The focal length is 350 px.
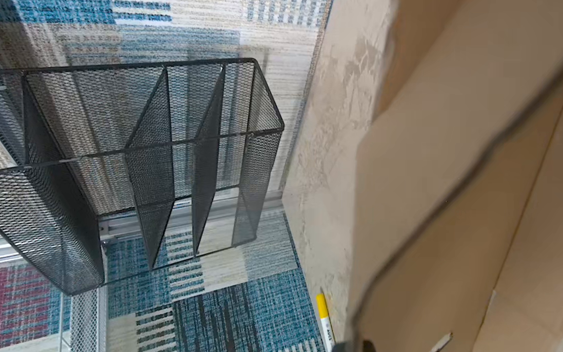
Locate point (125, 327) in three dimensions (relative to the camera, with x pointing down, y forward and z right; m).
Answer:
(0.255, 0.702, -0.269)

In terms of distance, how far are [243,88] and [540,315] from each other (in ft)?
1.477

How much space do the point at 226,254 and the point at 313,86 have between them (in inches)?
16.49

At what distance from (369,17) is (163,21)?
262mm

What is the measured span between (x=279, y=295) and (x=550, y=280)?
61.8 cm

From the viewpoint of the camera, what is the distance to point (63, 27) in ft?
1.479

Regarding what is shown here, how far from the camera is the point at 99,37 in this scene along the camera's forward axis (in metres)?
0.468

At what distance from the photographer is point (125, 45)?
48.3 cm

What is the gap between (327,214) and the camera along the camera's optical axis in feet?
1.799

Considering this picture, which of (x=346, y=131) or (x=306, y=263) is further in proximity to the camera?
(x=306, y=263)

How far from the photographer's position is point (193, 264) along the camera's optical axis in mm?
774

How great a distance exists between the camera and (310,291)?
2.225 ft

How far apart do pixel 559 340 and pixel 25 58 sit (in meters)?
0.586

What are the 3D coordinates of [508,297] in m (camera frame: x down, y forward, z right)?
(0.078, 0.213, 0.156)

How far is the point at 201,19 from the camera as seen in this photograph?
1.553 ft

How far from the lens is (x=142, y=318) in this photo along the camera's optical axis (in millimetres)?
713

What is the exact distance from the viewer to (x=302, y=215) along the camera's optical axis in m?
0.674

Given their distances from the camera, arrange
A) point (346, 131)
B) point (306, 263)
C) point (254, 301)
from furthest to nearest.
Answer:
point (254, 301)
point (306, 263)
point (346, 131)

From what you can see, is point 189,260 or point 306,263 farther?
point 189,260

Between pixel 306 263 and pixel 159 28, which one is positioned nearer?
pixel 159 28

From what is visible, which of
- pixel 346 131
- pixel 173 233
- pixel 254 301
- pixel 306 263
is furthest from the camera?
pixel 173 233

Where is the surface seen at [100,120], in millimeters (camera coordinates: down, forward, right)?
(-76, 566, -254)

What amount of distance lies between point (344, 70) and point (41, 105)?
36.2 centimetres
